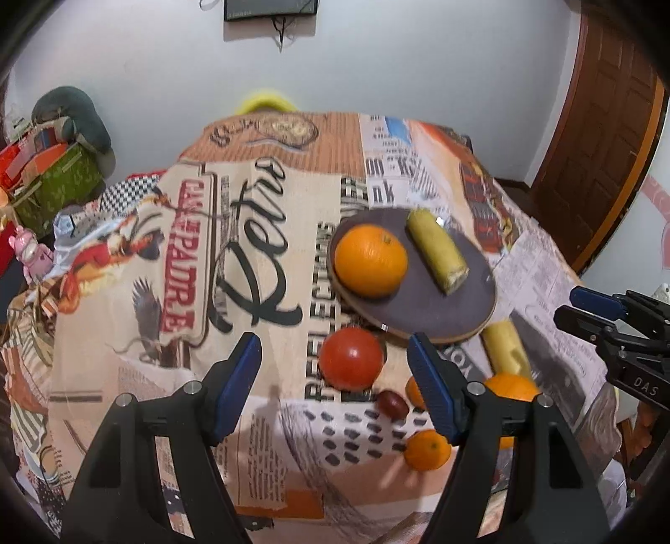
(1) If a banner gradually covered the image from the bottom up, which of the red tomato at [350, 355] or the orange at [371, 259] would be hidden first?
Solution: the red tomato
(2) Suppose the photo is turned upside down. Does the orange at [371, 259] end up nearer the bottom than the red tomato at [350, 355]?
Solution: yes
